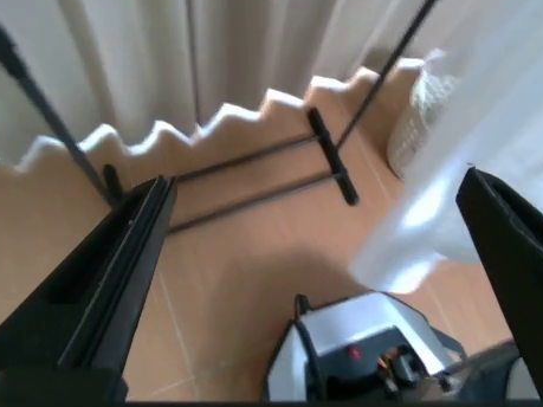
Prompt: For this image, is pixel column 291, row 348 less than 0.49 metres away from the camera?
Response: no

Prompt: Say the depth of pixel column 205, row 322.
Response: 1.21 metres from the camera.

Prompt: Which one's nearer, pixel column 187, row 15 or pixel column 175, row 81?
Response: Pixel column 187, row 15 is closer.

Prompt: Along the viewing direction, how far away is pixel column 419, row 47?
Response: It's 1.50 metres away.

Prompt: Can you estimate how far pixel column 394, row 20 is from pixel column 205, row 322?
Response: 1.18 metres

Prompt: Find the depth of pixel column 246, row 97.
Response: Estimated at 1.37 metres.

Prompt: Between pixel column 187, row 15 and pixel column 175, row 81, how far is it?
Response: roughly 0.26 metres

